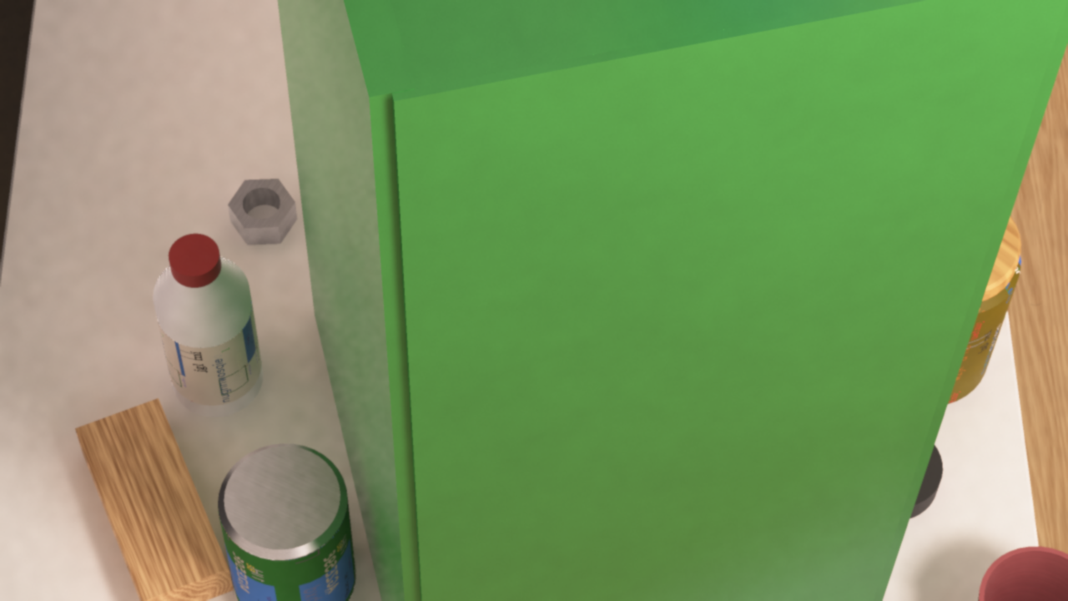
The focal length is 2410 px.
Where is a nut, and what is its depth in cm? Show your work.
Pixel: (258, 197)
Endpoints: (261, 180), (263, 244)
Size in pixels = sqrt((263 - 261)^2 + (244 - 180)^2) = 64 px
Actual size ≈ 4.3 cm
Depth = focal length * actual size / size in pixels = 2410 * 4.3 / 64 = 161.9 cm
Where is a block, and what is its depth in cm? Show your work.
Pixel: (153, 506)
Endpoints: (111, 526), (197, 492)
Size in pixels = sqrt((197 - 111)^2 + (526 - 492)^2) = 92 px
Actual size ≈ 5.5 cm
Depth = focal length * actual size / size in pixels = 2410 * 5.5 / 92 = 144.1 cm
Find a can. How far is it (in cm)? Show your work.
Pixel: (287, 527)
Endpoints: (222, 532), (350, 518)
Size in pixels = sqrt((350 - 222)^2 + (532 - 518)^2) = 129 px
Actual size ≈ 7.2 cm
Depth = focal length * actual size / size in pixels = 2410 * 7.2 / 129 = 134.5 cm
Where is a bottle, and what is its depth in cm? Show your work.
Pixel: (208, 329)
Endpoints: (160, 334), (254, 315)
Size in pixels = sqrt((254 - 160)^2 + (334 - 315)^2) = 96 px
Actual size ≈ 5.7 cm
Depth = focal length * actual size / size in pixels = 2410 * 5.7 / 96 = 143.1 cm
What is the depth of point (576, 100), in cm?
90.4
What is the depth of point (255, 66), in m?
1.672
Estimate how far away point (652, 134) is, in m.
0.936
